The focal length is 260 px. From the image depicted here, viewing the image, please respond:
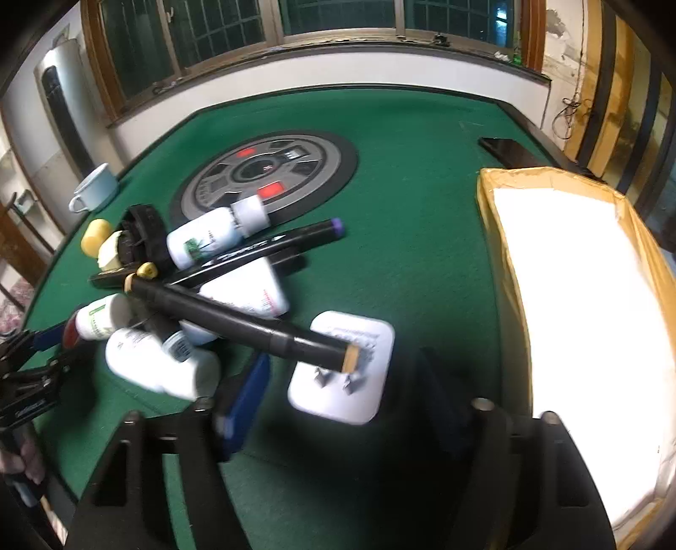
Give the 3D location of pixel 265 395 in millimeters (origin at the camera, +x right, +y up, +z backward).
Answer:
(-40, -60, -130)

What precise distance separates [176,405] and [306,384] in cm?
8.8

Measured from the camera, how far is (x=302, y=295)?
0.17 metres

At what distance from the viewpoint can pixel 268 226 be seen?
0.650 ft

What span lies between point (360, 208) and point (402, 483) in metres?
0.20

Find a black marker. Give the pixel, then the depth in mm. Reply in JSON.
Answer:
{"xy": [240, 321], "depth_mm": 112}

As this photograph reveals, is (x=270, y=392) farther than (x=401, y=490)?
Yes

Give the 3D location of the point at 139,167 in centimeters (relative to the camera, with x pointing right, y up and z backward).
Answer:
(-42.0, 24.9, -38.1)

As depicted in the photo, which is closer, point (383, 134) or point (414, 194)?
point (414, 194)

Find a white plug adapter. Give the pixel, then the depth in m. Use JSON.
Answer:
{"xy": [338, 401], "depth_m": 0.124}

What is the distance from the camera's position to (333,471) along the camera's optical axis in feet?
0.34

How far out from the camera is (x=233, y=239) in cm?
18.0

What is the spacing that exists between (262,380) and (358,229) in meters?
0.13

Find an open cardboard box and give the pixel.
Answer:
(582, 296)

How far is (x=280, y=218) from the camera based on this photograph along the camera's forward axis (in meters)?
0.21

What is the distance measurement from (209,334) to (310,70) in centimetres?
131.0

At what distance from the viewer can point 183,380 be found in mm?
108

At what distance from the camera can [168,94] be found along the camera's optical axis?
3.136 feet

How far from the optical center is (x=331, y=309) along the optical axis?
0.16m

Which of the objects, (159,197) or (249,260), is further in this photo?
(159,197)
